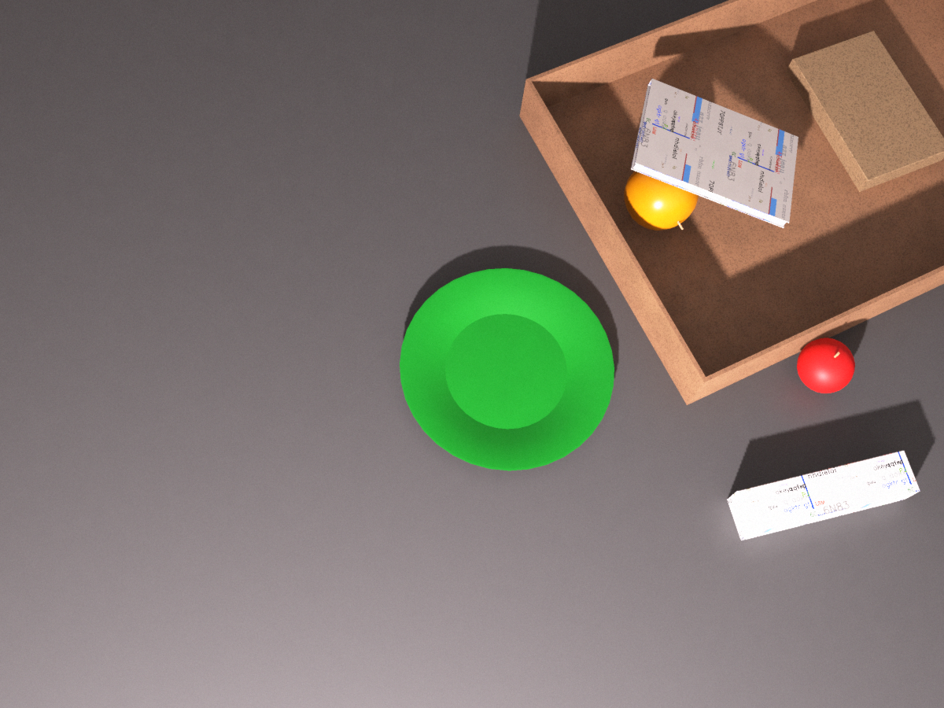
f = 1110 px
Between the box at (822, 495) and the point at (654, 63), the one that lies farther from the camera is the point at (654, 63).
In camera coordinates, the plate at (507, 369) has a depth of 1.21 m.
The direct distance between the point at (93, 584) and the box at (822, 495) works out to 0.74 m.
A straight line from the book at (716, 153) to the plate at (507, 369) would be 0.33 m long.
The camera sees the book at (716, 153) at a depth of 1.23 m.
